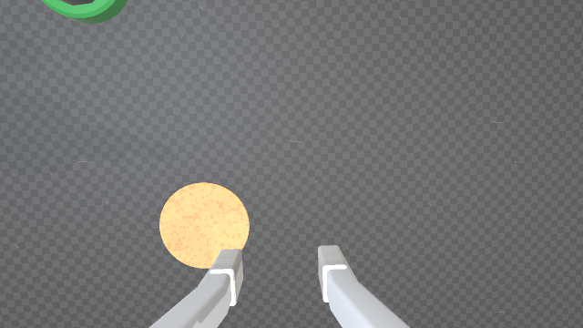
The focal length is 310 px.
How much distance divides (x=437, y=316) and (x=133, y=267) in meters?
0.36

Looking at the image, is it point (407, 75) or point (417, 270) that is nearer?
point (407, 75)

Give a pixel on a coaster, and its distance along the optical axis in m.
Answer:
[203,223], 0.344 m

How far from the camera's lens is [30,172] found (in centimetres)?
33.2

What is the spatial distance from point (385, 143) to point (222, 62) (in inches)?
7.84

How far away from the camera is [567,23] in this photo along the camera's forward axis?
0.34 metres

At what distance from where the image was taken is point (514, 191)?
1.187 ft

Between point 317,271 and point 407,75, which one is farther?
point 317,271

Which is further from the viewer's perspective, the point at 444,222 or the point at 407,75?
the point at 444,222

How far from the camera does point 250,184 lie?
345 mm

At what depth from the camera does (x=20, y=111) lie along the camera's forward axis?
0.32 m

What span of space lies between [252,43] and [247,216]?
18.8cm

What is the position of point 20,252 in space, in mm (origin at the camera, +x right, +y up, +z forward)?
(-300, -98, 342)

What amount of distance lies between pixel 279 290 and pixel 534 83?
1.227 ft

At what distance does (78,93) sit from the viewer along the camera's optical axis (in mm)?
325

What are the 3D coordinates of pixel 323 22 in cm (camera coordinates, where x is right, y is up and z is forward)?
(3.4, 15.1, 32.8)

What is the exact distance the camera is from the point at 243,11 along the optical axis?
0.32 meters

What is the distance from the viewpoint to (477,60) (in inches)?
13.44
